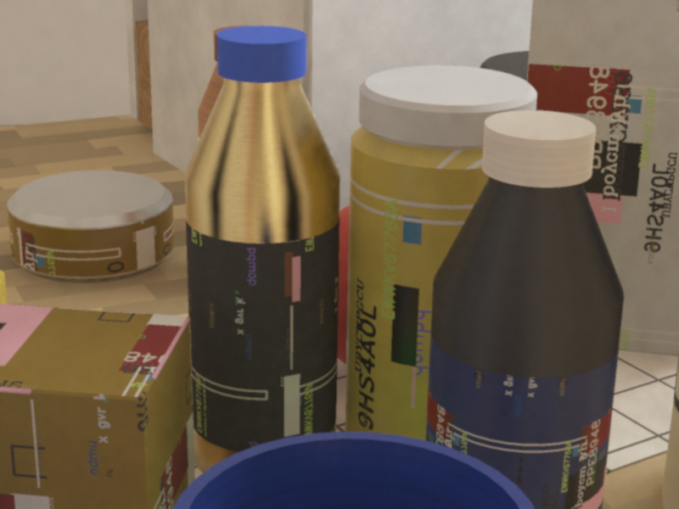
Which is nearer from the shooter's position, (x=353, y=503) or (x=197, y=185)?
(x=353, y=503)

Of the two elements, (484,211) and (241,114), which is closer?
(484,211)

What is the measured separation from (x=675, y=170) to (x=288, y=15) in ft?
0.738

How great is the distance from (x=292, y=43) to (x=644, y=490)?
207 millimetres

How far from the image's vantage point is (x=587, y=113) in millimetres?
540

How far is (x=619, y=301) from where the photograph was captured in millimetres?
353

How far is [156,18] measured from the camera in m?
0.810

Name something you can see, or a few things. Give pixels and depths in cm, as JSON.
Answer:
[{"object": "can", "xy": [91, 226], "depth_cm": 62.9}]

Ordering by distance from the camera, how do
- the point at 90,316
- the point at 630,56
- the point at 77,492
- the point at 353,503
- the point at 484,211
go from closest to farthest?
1. the point at 353,503
2. the point at 484,211
3. the point at 77,492
4. the point at 90,316
5. the point at 630,56

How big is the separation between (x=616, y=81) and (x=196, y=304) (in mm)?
207

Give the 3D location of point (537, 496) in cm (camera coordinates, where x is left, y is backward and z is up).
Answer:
(-5.6, -35.9, -6.8)

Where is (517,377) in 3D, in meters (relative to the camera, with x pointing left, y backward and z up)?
(-0.048, -0.346, -0.033)

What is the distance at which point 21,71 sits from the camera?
12.278ft

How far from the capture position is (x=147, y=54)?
866 millimetres

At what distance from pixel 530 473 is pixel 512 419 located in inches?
0.70

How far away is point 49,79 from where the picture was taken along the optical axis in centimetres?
376.4

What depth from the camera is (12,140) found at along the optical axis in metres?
0.876

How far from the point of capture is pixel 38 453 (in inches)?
14.89
